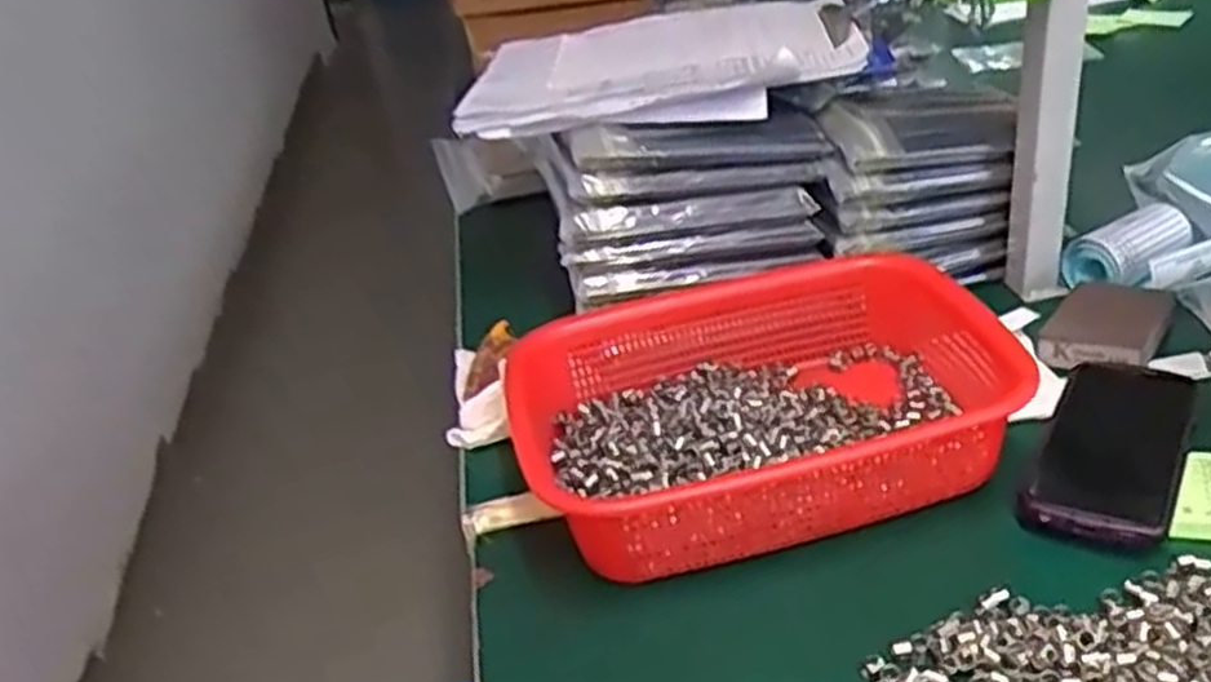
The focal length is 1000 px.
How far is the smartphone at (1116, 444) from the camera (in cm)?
58.7
